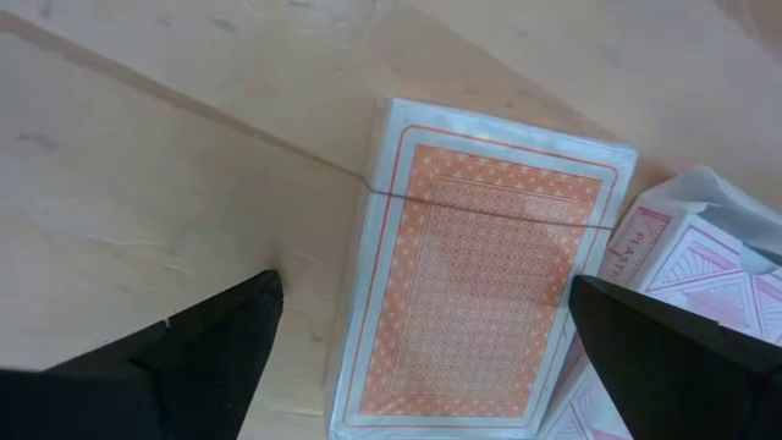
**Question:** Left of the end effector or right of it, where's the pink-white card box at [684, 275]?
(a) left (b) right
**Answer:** b

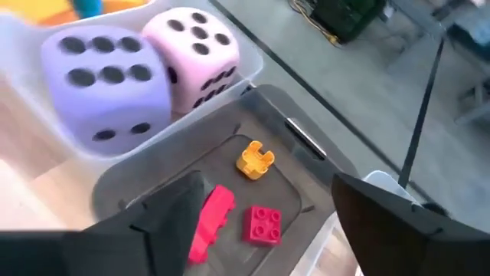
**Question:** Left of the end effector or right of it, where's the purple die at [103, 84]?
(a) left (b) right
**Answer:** a

